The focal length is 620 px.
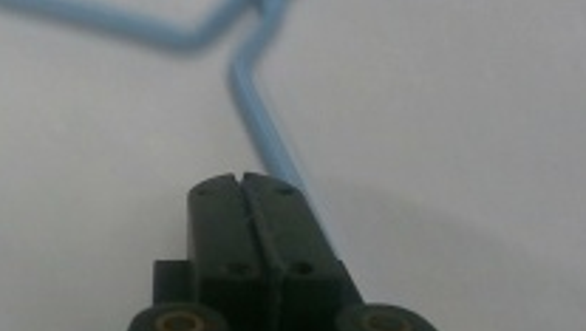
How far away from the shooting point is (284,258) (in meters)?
0.07

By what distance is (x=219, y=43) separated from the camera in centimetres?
13.1

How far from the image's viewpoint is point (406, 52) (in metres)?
0.13

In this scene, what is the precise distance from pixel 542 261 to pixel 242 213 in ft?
0.19

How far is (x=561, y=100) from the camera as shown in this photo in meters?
0.12

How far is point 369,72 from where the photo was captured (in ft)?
0.41

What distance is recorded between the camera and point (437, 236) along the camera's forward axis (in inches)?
4.59

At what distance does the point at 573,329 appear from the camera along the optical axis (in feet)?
0.36

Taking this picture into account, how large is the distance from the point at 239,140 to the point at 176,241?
0.02 m

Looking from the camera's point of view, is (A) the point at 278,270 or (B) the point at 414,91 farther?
(B) the point at 414,91

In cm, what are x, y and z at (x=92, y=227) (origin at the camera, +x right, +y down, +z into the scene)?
(-4.1, 1.3, 12.1)

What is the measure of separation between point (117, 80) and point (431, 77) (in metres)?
0.06

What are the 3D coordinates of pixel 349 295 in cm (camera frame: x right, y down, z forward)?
(0.6, 1.6, 7.5)

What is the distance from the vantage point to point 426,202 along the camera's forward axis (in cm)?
11.8

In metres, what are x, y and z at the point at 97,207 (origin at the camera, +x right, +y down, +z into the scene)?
(-0.040, 0.009, 0.122)

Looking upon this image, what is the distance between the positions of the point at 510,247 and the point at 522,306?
10mm

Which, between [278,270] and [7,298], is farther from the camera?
[7,298]

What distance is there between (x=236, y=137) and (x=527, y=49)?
0.06 metres

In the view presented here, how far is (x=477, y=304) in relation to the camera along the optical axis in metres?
0.11

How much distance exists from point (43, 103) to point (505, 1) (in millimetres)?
96

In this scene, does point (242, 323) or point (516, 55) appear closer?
point (242, 323)
